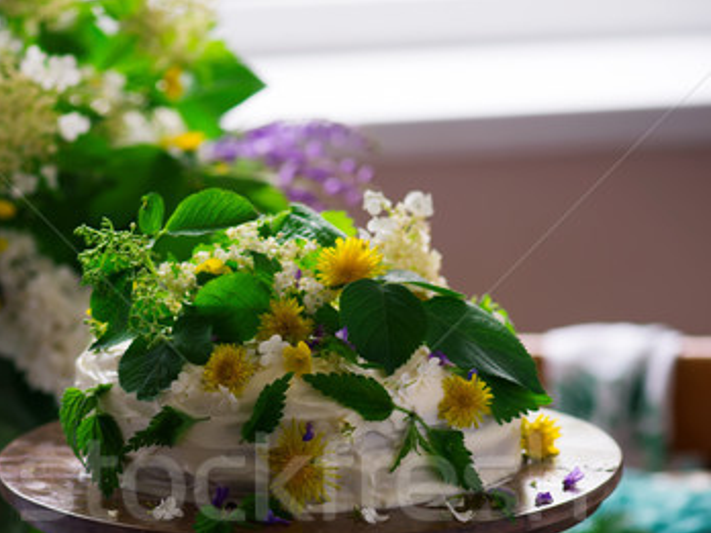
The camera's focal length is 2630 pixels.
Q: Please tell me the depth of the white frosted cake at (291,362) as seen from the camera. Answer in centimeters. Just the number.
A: 120.2
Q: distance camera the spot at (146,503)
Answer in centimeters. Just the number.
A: 123.3
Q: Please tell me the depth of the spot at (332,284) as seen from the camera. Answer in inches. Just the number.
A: 47.8
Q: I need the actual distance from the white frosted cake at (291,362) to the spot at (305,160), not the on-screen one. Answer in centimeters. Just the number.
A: 49.2
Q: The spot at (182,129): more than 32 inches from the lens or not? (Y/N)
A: Y.
